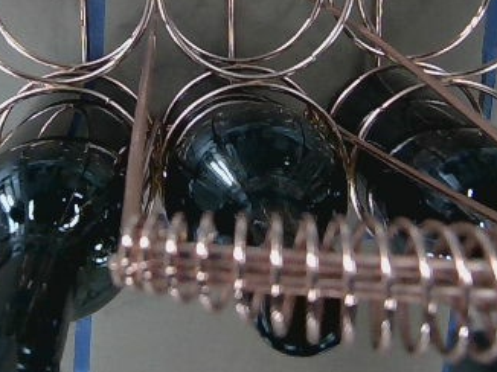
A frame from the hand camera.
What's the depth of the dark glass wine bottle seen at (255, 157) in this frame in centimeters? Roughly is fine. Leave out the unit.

26

